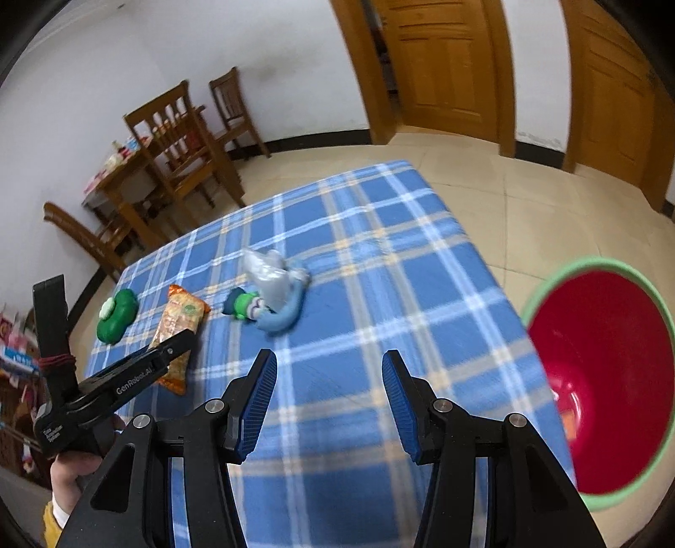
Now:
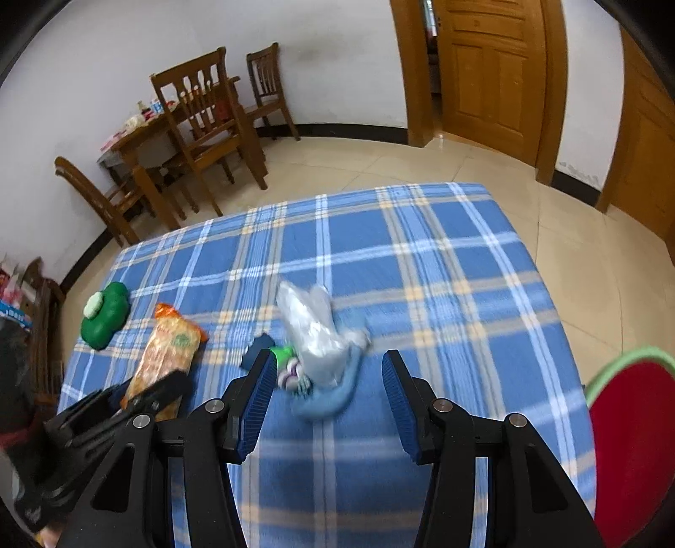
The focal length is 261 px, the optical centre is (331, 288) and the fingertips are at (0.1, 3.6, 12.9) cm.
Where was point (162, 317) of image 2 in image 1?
[174, 294]
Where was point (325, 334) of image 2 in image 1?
[272, 269]
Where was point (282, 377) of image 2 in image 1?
[249, 308]
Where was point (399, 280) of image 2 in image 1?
[331, 238]
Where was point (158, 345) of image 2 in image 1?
[171, 314]
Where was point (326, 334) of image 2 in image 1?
[273, 269]
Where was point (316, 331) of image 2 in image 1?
[266, 269]
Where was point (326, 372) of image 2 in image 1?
[278, 299]
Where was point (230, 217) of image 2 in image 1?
[210, 224]
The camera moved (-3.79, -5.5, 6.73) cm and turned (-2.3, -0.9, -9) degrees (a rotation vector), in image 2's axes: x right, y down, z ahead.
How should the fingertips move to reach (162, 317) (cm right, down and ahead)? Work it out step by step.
In image 1: (174, 294)
Lens distortion: too large to triangulate
Depth ~ 17.7 cm
Right of the camera ~ -13.6 cm
Down from the camera ~ 2.3 cm
Offset = (right, down, depth) - fingertips = (-13.6, 2.3, 17.7) - (0.1, 3.6, 12.9) = (-13.7, -1.3, 4.8) cm
Would the fingertips close on that exact spot? no
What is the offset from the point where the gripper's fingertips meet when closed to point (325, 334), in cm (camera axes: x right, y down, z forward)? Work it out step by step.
In image 1: (272, 269)
Lens distortion: small
Corrected for the turn = (272, 269) rotated by (2.3, 0.9, 9) degrees = (281, 250)
Parallax in y = 250 - 334 = -84 px
Pixels from centre = 250 - 288 = -38 px
Depth = (focal length * move down - pixels from centre * move ahead) / parallax = (261 * (-5.5) - (-38) * 6.73) / (-84) = (-1435.5 - (-255.74)) / (-84) = -1179.76 / (-84) = 14.0 cm
Right of the camera = (x - centre x) * depth / focal length = (325 - 331) * 14.0 / 261 = -0.3 cm
Down from the camera = (y - centre y) * depth / focal length = (334 - 288) * 14.0 / 261 = 2.5 cm
Offset = (right, down, depth) - fingertips = (-0.3, 2.5, 14.0) - (0.1, 3.6, 12.9) = (-0.4, -1.1, 1.1) cm
Would the fingertips close on that exact spot? maybe
